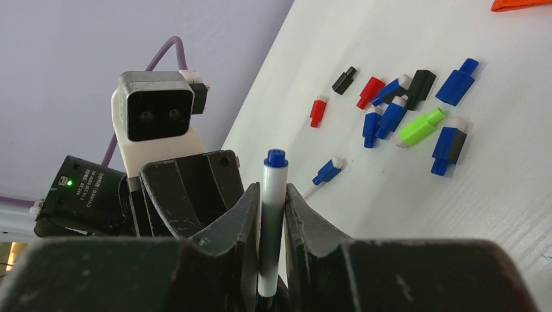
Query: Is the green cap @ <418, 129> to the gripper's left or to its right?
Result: Right
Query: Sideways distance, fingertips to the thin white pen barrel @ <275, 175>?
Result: Right: 0.2 cm
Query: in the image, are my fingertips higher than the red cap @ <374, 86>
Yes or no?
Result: No
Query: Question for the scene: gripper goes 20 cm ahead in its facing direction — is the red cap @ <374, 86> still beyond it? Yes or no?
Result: No
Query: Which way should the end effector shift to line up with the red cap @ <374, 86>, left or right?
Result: Right
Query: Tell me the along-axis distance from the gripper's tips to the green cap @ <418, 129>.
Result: 7.3 cm
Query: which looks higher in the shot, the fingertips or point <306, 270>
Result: The fingertips
